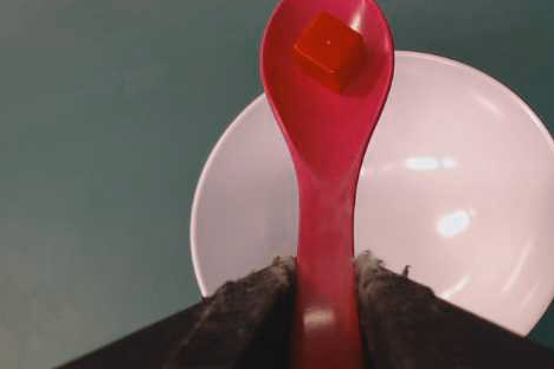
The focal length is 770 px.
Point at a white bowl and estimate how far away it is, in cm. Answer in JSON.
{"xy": [464, 201], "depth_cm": 36.6}
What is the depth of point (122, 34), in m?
0.456
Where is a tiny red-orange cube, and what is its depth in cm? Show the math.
Location: (328, 47)
Endpoints: (313, 76), (346, 26)
Size in the image = sqrt((346 - 313)^2 + (76 - 26)^2) = 60 px
True size: about 1.3 cm
Depth = focal length * true size / size in the image = 770 * 1.3 / 60 = 16.7 cm
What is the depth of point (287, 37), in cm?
17.8
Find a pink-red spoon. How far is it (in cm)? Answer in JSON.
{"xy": [328, 124], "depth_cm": 17.4}
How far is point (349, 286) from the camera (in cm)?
15.5
